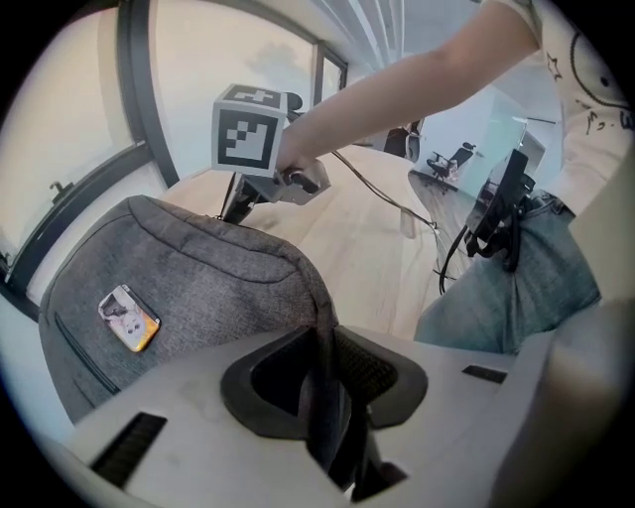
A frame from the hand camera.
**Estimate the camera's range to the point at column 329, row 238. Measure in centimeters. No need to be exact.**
Maybe 23 cm.

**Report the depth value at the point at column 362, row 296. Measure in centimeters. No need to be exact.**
It's about 17 cm away.

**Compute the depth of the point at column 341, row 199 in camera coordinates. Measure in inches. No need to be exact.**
It's 12 in away.

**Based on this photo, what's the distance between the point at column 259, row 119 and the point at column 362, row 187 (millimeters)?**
Around 311 mm.

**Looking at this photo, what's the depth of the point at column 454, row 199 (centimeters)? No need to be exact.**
230 cm.

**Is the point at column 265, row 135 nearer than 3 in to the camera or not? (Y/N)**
N

